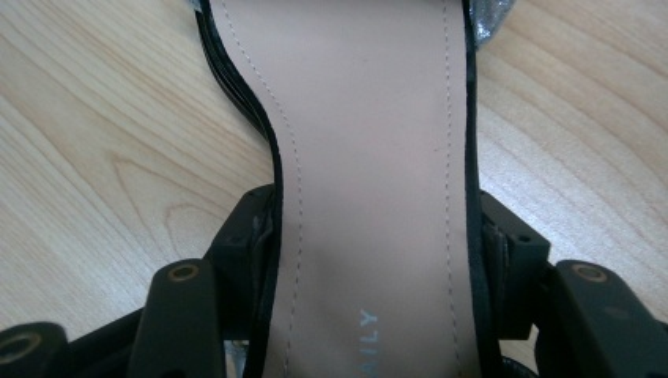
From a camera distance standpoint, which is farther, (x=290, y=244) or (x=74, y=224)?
(x=74, y=224)

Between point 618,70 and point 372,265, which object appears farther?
point 618,70

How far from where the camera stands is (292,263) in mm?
74

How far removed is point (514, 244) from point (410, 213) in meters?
0.02

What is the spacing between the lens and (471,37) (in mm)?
84

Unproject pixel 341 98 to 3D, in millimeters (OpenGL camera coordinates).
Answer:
(2, 22, -83)

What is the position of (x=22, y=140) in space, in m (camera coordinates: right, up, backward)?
(-0.117, 0.018, -0.128)

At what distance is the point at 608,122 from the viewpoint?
0.11 meters

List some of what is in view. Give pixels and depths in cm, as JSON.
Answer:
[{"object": "sole", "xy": [377, 237], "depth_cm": 7.5}]

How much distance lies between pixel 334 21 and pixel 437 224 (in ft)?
0.19

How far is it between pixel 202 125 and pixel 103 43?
53mm

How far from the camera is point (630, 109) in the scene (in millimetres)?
109

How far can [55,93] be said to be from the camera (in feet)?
0.42

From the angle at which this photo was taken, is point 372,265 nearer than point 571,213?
Yes

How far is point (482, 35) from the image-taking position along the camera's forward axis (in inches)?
3.36

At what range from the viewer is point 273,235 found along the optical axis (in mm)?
77

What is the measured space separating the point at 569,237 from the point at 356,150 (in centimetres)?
7.9

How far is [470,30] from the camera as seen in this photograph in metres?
0.09
